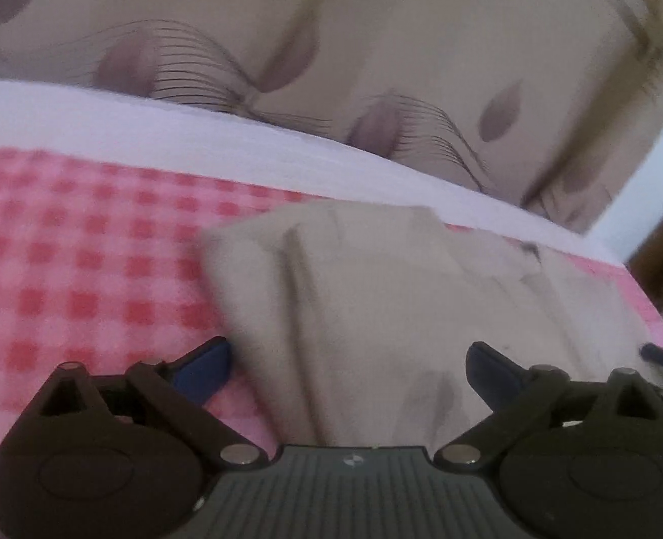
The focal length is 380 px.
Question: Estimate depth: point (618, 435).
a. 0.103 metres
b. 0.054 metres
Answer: b.

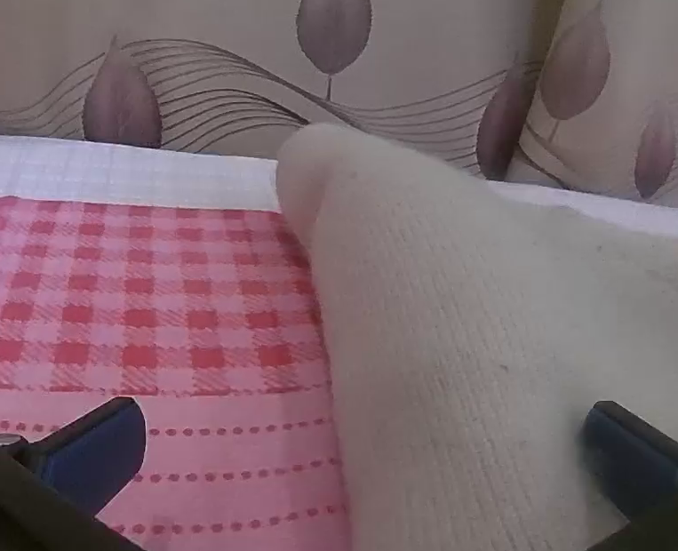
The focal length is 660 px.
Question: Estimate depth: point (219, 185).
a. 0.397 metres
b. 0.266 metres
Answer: a.

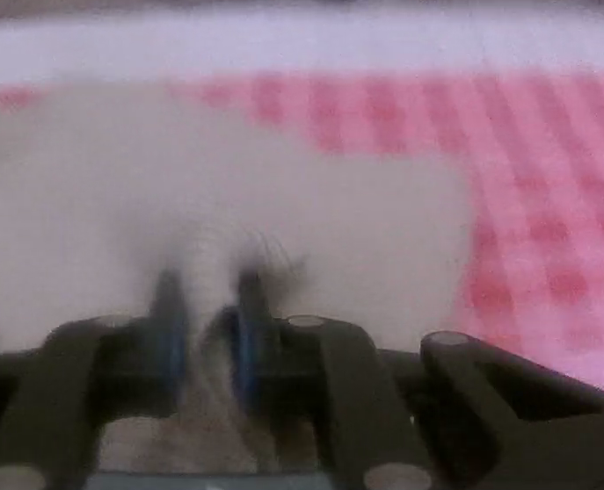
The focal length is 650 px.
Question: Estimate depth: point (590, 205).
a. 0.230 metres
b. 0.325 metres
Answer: a.

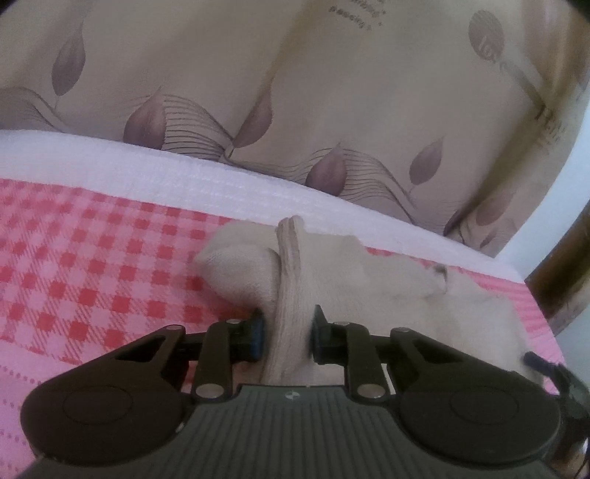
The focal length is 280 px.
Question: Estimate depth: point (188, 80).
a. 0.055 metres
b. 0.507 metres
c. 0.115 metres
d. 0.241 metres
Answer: d.

